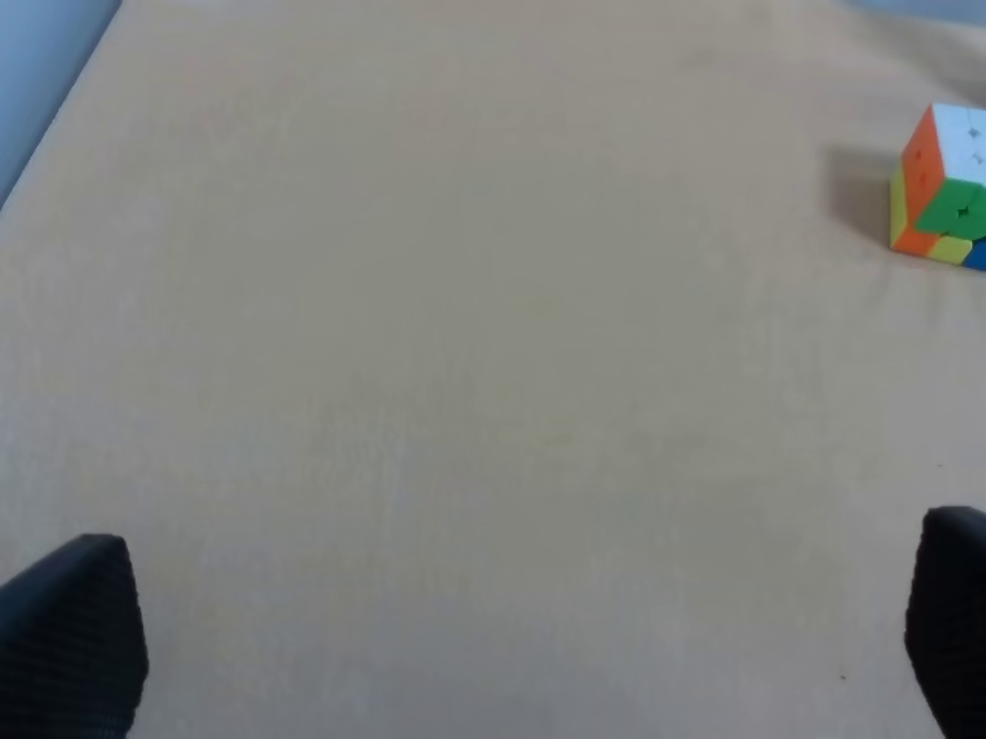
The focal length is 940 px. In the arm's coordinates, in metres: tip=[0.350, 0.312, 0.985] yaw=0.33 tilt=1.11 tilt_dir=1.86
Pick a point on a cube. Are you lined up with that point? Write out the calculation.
Cube: at (943, 185)
Going straight down, the gripper lands: below the picture
Gap right in the picture ~ 0.223 m
Gap up in the picture ~ 0.293 m
Picture right, in the arm's axes = (cos(yaw), sin(yaw)) = (cos(0.33), sin(0.33)) = (0.946, 0.324)
Picture up, in the arm's axes = (-sin(yaw), cos(yaw)) = (-0.324, 0.946)
Move = gap right * picture right + gap up * picture up = 0.223 * (0.946, 0.324) + 0.293 * (-0.324, 0.946) = (0.116, 0.349) m
Target = tip + move = (0.350, 0.312) + (0.116, 0.349) = (0.466, 0.661) m
Length of the move = sqrt(0.116**2 + 0.349**2) = 0.368 m
Lined up (within 0.02 m)? 0.368 >= 0.02, so no
